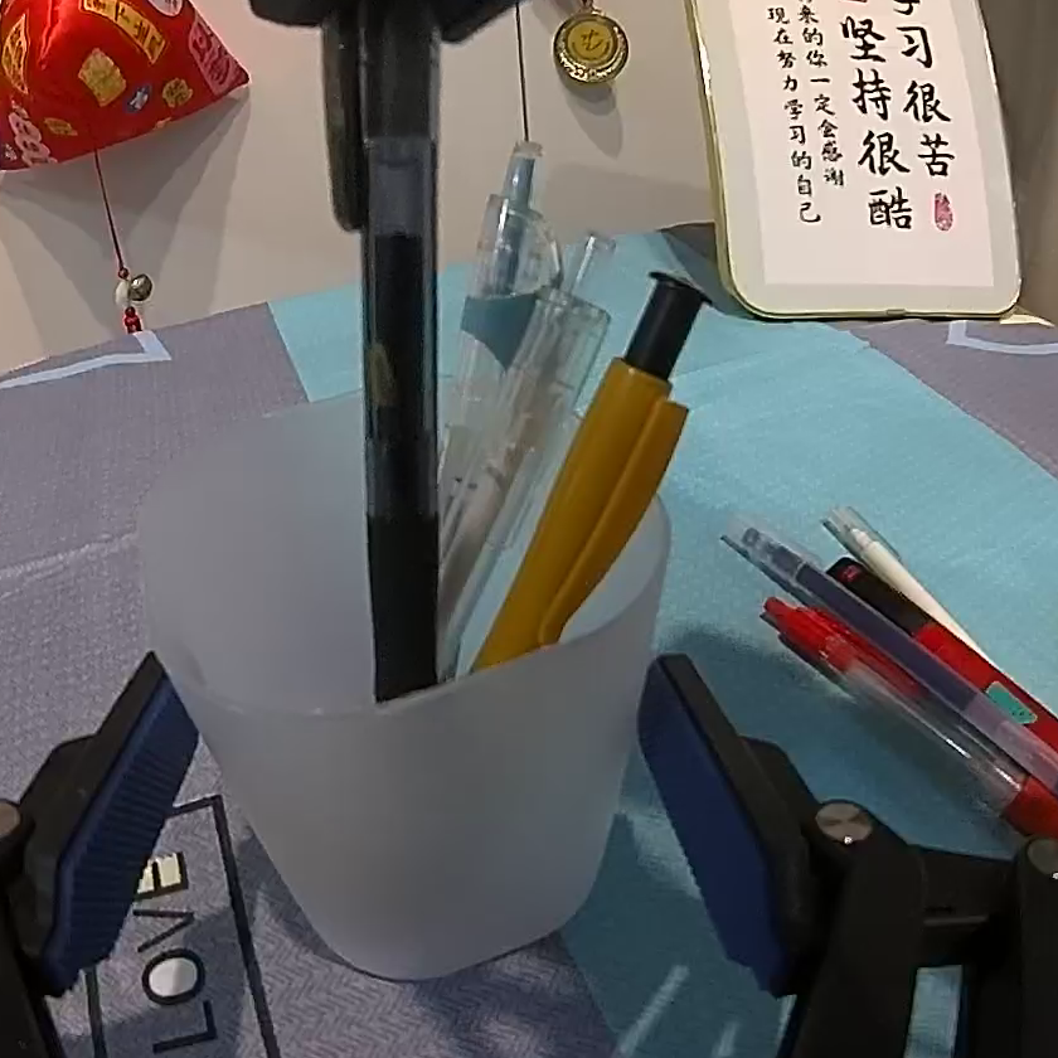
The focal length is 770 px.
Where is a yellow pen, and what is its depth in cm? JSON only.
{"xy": [602, 500], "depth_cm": 9.9}
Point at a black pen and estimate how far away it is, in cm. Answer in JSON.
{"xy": [399, 398], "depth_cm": 9.6}
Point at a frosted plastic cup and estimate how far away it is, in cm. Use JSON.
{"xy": [412, 815], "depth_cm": 8.7}
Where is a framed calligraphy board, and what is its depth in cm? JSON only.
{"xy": [852, 112], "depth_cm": 32.8}
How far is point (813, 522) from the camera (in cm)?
23.1
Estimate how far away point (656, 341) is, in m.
0.095
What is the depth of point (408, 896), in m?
0.101
